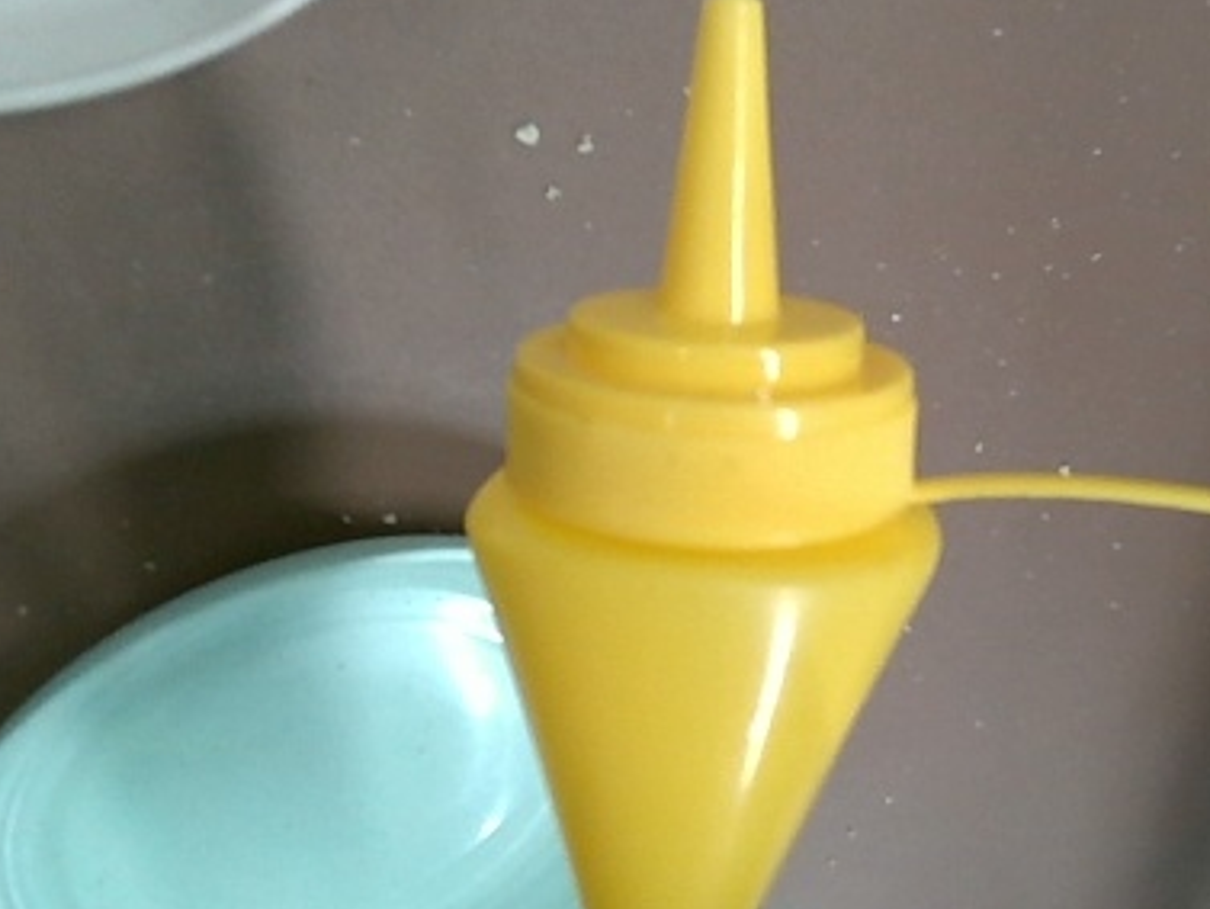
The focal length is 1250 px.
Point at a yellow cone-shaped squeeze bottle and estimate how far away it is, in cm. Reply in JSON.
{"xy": [701, 538], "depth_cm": 10.5}
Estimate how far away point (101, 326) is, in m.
0.234
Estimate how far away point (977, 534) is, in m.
0.422
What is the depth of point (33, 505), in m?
0.246
